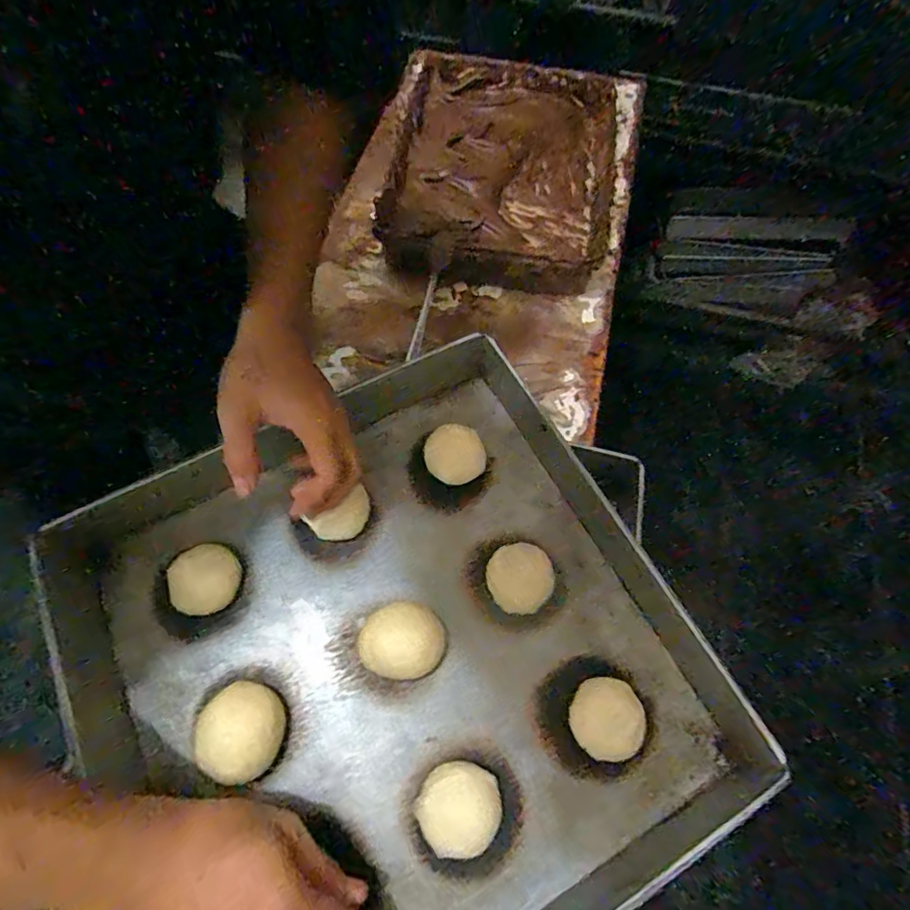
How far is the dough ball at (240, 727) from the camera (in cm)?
37.8
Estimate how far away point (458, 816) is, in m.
0.349
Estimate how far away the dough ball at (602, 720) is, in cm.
39.2
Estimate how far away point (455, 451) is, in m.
0.464
